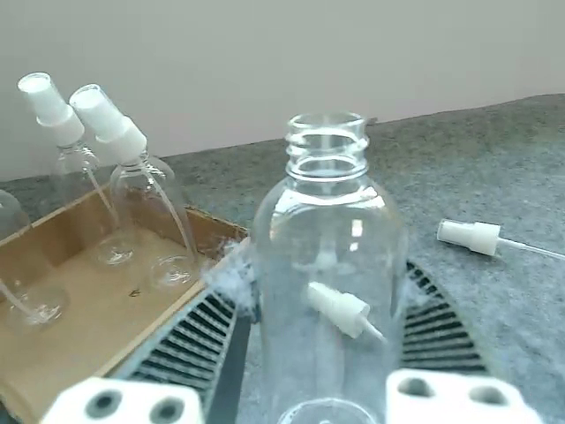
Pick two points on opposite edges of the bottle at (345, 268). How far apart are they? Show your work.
Actual size ≈ 4.2 cm
Edges: (256, 268), (404, 268)
Apparent size = 404 - 256 = 148 px
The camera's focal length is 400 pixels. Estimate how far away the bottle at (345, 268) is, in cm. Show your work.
Distance from the camera = focal length * actual size / apparent size = 400 * 4.2 / 148 = 11.4 cm
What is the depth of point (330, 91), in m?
0.460
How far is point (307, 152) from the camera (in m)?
0.107
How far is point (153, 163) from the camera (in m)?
0.252
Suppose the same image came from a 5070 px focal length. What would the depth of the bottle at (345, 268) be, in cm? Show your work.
Distance from the camera = focal length * actual size / apparent size = 5070 * 4.2 / 148 = 143.9 cm
